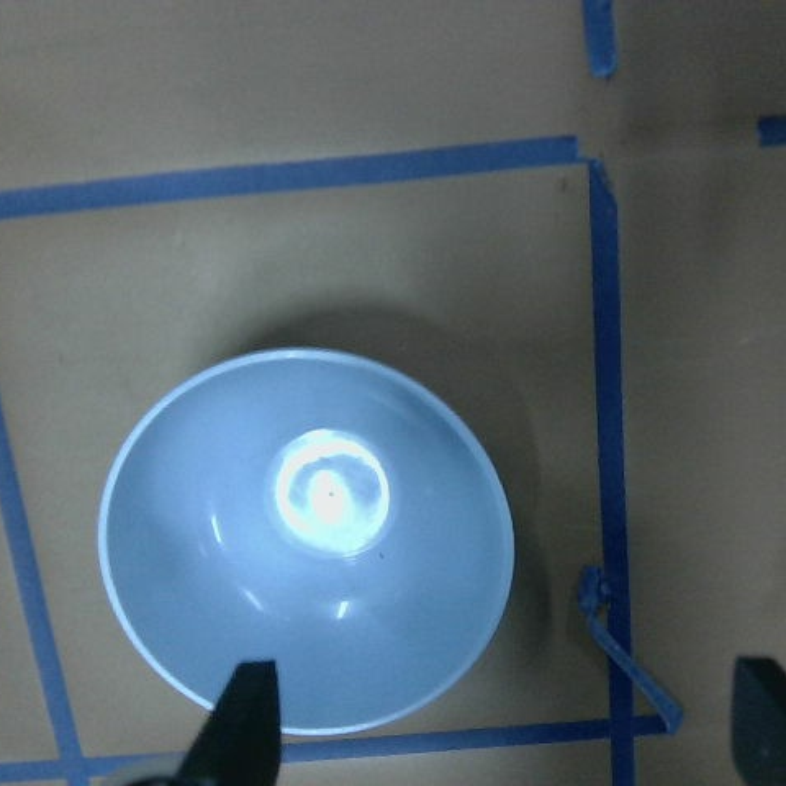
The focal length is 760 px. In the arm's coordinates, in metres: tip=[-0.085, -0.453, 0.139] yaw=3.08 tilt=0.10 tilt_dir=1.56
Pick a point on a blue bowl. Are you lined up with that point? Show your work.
Blue bowl: pixel (303, 511)
Going straight down, the gripper lands at: (488, 508)
Offset right in the image ≈ -0.070 m
Offset up in the image ≈ -0.015 m
Image right, in the arm's axes = (cos(yaw), sin(yaw)) = (cos(3.08), sin(3.08)) = (-0.998, 0.062)
Image up, in the arm's axes = (-sin(yaw), cos(yaw)) = (-0.062, -0.998)
Move = offset right × image right + offset up × image up = -0.070 × (-0.998, 0.062) + (-0.015) × (-0.062, -0.998) = (0.071, 0.011) m
New position = tip + move = (-0.085, -0.453) + (0.071, 0.011) = (-0.014, -0.442) m
Length of the move = √(0.071² + 0.011²) = 0.072 m
Lined up (within 0.02 m)? 0.072 ≥ 0.02, so no
